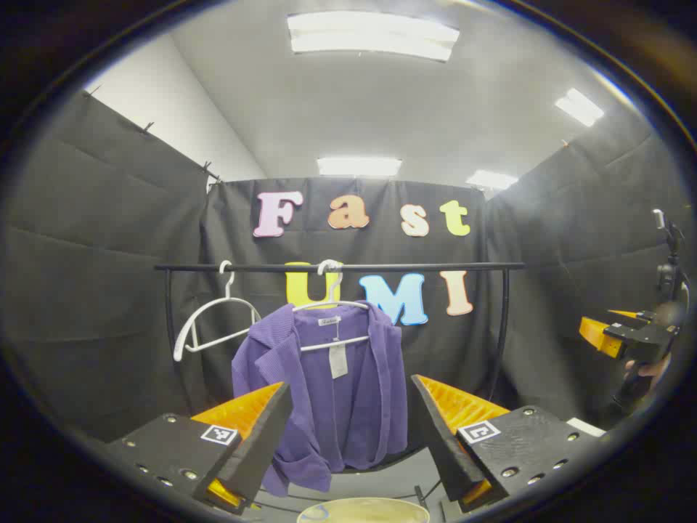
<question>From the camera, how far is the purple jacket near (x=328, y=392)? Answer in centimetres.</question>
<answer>about 47.4 centimetres</answer>
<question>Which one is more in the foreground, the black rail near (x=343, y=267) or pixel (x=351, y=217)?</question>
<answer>the black rail near (x=343, y=267)</answer>
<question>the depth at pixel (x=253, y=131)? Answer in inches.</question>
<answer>about 90.9 inches</answer>
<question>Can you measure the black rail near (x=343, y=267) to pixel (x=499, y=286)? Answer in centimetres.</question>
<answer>about 109.1 centimetres</answer>
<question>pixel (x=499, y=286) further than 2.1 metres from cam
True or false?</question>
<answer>false</answer>
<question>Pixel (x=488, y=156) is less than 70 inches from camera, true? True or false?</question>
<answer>false</answer>
